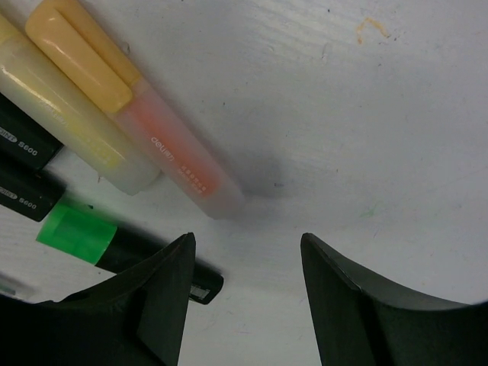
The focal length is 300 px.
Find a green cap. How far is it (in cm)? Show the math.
Position in the image: (72, 230)
Opposite edges: (48, 217), (106, 249)
Apparent size = sqrt((106 - 48)^2 + (249 - 217)^2) = 66 px
Real size ≈ 3.2 cm
Distance from the camera = focal length * real size / apparent size = 300 * 3.2 / 66 = 14.5 cm
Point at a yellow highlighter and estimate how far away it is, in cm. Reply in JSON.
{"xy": [33, 83], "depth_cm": 11.8}
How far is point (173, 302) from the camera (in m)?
0.103
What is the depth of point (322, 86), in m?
0.146
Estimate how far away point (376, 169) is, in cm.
17.1
